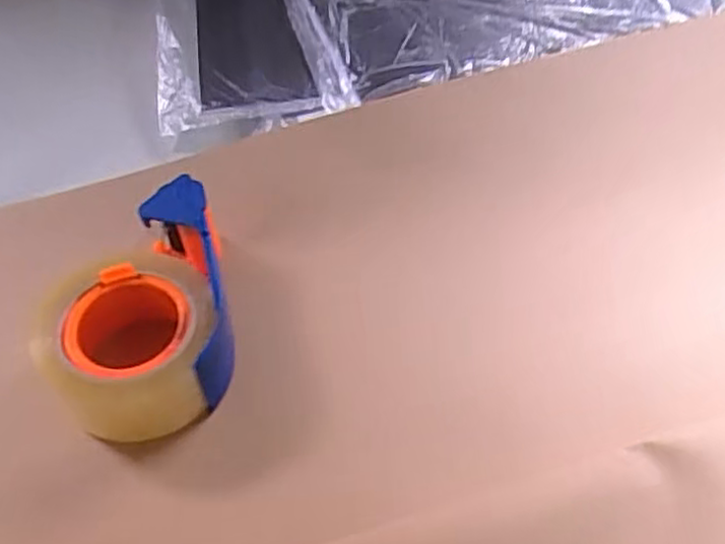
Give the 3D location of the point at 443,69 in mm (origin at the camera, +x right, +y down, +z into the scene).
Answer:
(65, -162, 583)

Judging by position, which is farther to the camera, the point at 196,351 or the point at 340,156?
the point at 340,156

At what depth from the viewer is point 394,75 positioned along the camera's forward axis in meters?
0.573

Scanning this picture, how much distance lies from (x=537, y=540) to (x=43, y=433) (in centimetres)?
29.3

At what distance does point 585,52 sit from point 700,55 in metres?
0.095

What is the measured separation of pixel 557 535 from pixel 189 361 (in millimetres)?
215

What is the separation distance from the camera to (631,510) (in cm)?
37.7

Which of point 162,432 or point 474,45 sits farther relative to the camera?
point 474,45

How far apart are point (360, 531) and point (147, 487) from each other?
0.432ft

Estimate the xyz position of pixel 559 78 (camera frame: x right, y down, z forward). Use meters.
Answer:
(0.159, -0.156, 0.585)

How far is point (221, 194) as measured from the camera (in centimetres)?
53.6

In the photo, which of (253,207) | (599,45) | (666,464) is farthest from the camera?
(599,45)

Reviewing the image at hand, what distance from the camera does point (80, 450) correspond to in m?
0.427

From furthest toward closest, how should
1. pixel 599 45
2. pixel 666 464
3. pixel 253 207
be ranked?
1. pixel 599 45
2. pixel 253 207
3. pixel 666 464

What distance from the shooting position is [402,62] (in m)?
0.584

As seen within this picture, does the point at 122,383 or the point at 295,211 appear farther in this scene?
the point at 295,211

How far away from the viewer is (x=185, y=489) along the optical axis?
0.419m

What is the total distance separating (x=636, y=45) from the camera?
0.601 metres

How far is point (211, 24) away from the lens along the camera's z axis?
0.639 metres

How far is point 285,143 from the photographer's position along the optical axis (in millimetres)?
556

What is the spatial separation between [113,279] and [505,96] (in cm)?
33.1

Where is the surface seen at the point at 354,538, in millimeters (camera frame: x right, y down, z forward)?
(-4, 136, 371)

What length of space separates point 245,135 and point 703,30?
39.4 centimetres
